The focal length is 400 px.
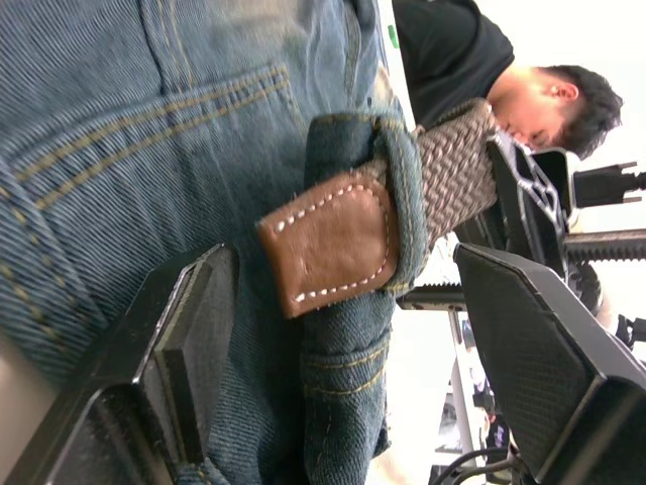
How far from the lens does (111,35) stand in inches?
3.58

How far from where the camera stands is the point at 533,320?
6.8 centimetres

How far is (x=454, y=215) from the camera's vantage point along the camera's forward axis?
0.387ft

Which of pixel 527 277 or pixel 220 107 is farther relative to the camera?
pixel 220 107

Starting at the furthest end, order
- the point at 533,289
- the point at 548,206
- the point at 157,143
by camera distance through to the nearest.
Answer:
the point at 548,206 → the point at 157,143 → the point at 533,289

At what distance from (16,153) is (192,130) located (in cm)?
4.6

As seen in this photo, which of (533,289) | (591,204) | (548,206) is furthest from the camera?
(591,204)

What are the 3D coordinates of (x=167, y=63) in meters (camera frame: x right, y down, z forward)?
(-0.040, -0.047, 0.105)

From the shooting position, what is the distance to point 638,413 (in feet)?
0.173

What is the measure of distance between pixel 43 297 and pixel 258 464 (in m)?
0.066

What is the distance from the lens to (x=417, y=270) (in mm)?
105

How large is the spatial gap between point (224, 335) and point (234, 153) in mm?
62

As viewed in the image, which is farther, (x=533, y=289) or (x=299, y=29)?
(x=299, y=29)

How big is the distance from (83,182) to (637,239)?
17.7 cm

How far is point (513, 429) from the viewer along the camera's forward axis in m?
0.074

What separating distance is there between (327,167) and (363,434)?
0.234 ft

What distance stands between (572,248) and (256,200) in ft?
0.392

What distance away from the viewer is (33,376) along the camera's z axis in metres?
0.067

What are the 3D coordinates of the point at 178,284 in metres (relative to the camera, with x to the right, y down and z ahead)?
(-0.024, 0.007, 0.068)

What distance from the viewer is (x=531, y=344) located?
0.222 feet

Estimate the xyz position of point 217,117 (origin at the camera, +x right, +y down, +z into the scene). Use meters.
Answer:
(-0.030, -0.036, 0.118)

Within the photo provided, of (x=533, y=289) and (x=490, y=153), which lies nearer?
(x=533, y=289)

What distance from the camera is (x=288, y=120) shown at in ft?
0.529
